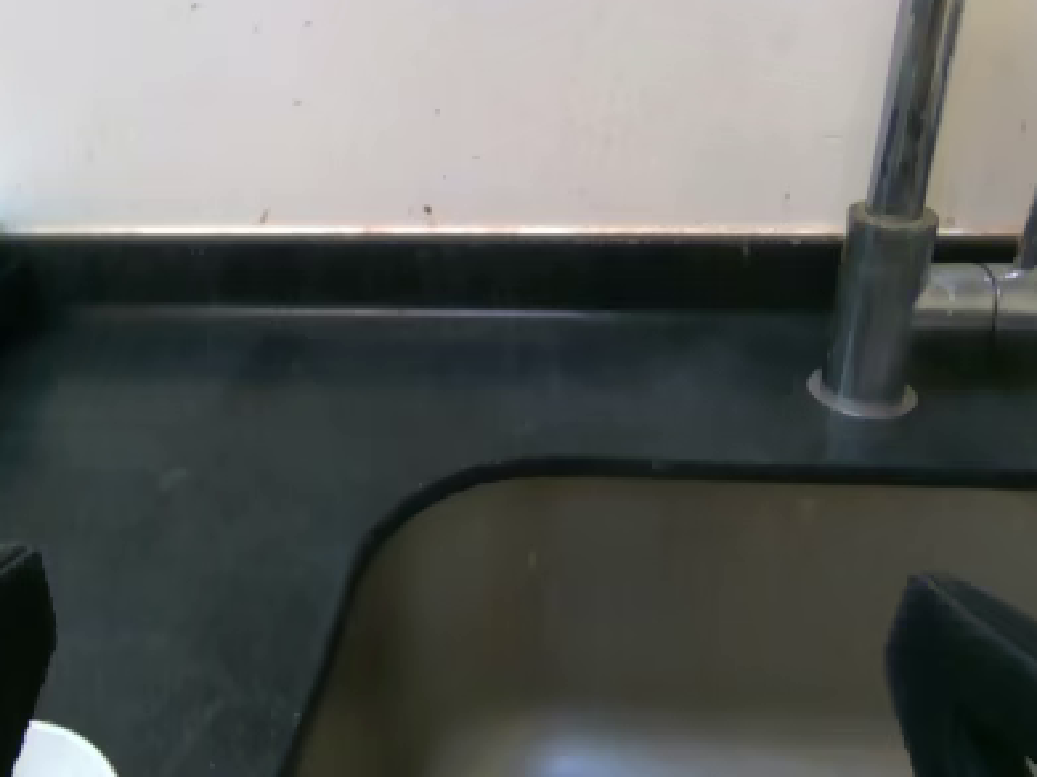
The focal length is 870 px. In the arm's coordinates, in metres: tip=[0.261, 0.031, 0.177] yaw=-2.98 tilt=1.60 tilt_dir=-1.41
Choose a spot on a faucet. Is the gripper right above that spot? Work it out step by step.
Faucet: at (908, 115)
Spot straight below the gripper: below the picture
Gap right in the picture ~ 0.167 m
Gap up in the picture ~ 0.277 m
Picture right, in the arm's axes = (cos(yaw), sin(yaw)) = (cos(-2.98), sin(-2.98)) = (-0.987, -0.161)
Picture up, in the arm's axes = (-sin(yaw), cos(yaw)) = (0.161, -0.987)
Move = gap right * picture right + gap up * picture up = 0.167 * (-0.987, -0.161) + 0.277 * (0.161, -0.987) = (-0.120, -0.300) m
Target = tip + move = (0.261, 0.031) + (-0.120, -0.300) = (0.141, -0.269) m
Length of the move = sqrt((-0.120)**2 + (-0.300)**2) = 0.323 m
Lined up (within 0.02 m)? 0.323 >= 0.02, so no
